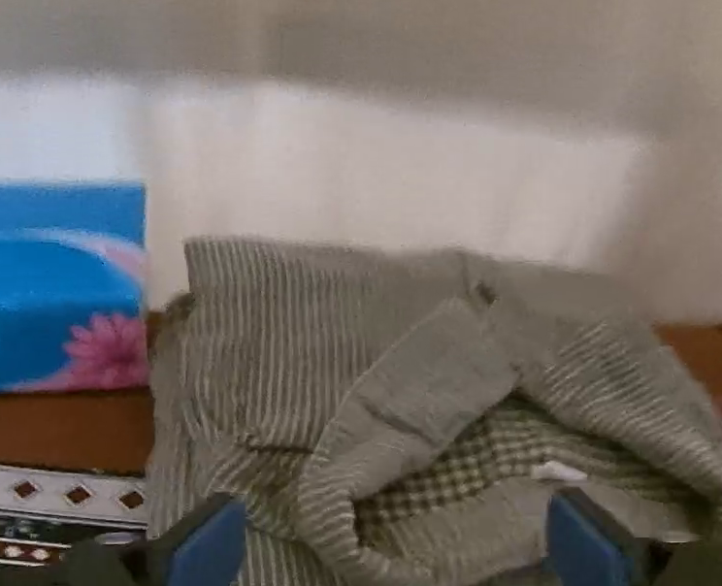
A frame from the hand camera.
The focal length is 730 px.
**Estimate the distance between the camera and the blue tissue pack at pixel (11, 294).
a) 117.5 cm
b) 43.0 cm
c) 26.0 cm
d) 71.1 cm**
c

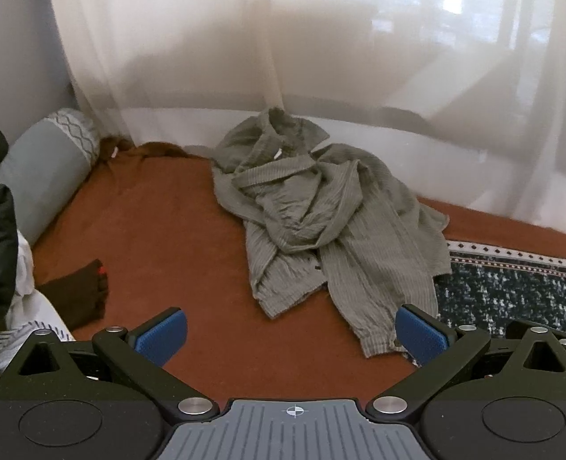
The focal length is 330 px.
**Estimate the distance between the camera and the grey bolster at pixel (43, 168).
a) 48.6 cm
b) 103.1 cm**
a

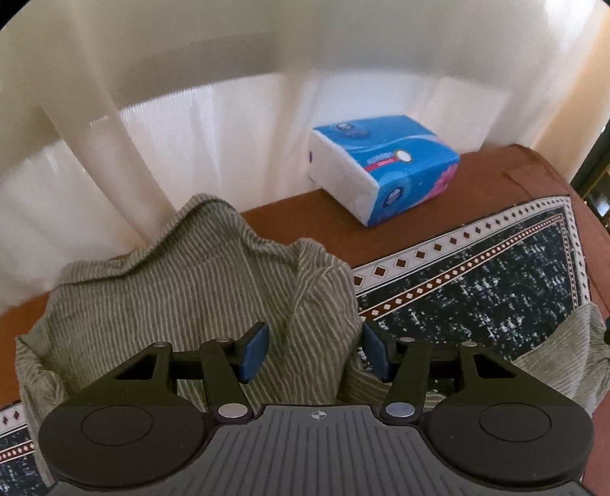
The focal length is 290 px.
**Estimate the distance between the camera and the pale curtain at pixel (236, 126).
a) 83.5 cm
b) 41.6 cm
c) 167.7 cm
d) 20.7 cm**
d

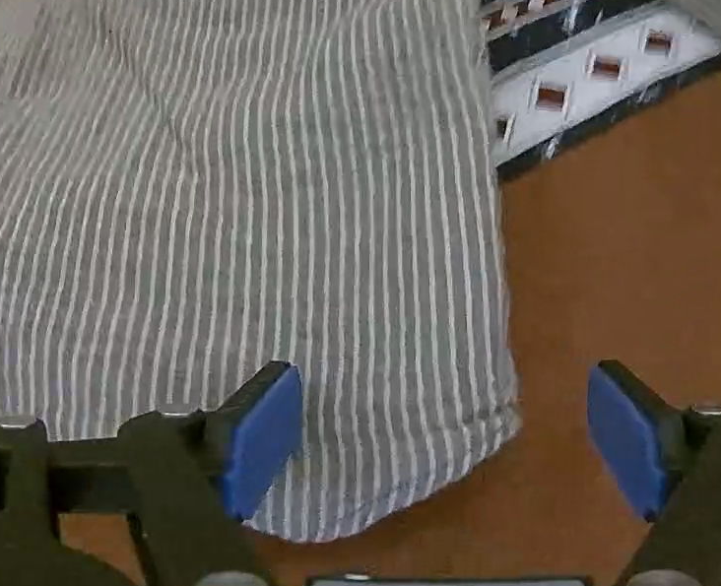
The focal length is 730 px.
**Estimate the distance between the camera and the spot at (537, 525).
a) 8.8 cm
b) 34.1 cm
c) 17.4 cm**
c

